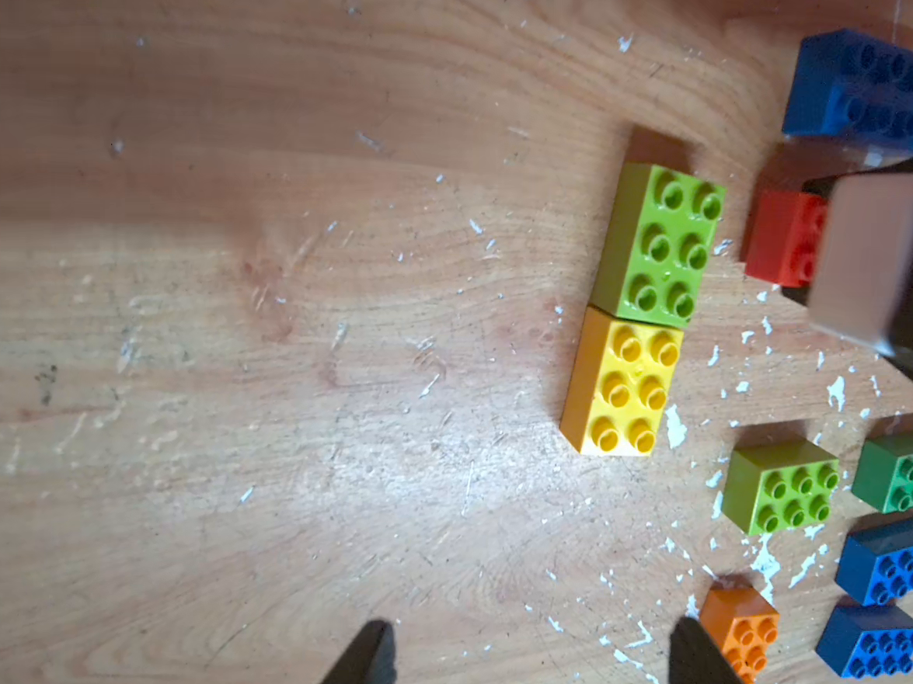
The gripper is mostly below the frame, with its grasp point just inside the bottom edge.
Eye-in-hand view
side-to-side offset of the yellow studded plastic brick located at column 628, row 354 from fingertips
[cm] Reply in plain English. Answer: The TCP must translate sideways to align with the yellow studded plastic brick located at column 628, row 354, by 3.5 cm right.
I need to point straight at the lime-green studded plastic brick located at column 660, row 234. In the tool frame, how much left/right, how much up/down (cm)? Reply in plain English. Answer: To center the lime-green studded plastic brick located at column 660, row 234 on the tool axis, the gripper moves 4.3 cm right and 4.2 cm up.
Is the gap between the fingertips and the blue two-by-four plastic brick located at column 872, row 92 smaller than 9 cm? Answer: No
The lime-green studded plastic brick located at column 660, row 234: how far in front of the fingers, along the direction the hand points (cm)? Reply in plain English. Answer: Along the tool axis, the lime-green studded plastic brick located at column 660, row 234 sits beyond the tool tip by 10.9 cm.
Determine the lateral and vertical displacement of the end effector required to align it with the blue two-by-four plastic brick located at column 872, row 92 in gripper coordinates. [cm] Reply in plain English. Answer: The alignment correction needed for the blue two-by-four plastic brick located at column 872, row 92 in the gripper's frame is 12.6 cm right and 8.2 cm up.
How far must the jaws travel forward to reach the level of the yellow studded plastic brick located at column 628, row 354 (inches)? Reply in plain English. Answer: The remaining forward travel before the fingers are even with the yellow studded plastic brick located at column 628, row 354 is 4.0 in.
